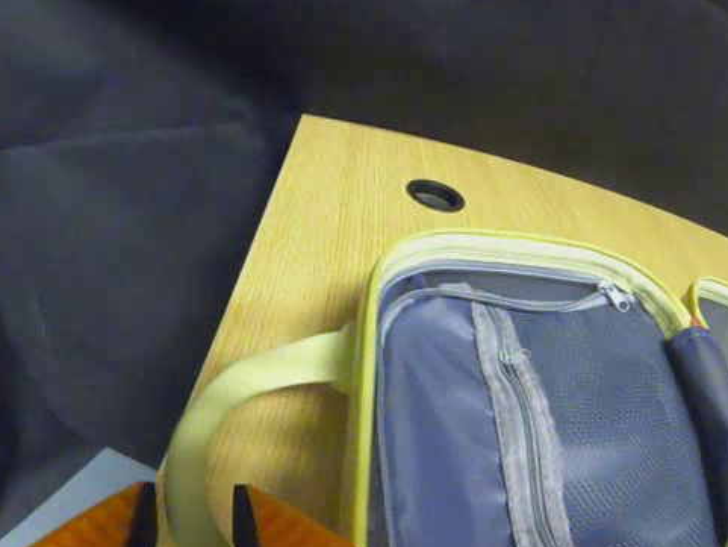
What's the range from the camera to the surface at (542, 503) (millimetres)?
It's roughly 190 millimetres from the lens.
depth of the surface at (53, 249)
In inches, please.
18.8 inches or so.
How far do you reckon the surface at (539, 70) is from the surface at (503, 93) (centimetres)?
Roughly 5.6 centimetres in a straight line.
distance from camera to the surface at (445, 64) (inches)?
The surface at (445, 64) sits about 19.1 inches away.
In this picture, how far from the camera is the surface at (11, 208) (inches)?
I'd say 16.6 inches.
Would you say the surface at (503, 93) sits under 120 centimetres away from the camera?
Yes.
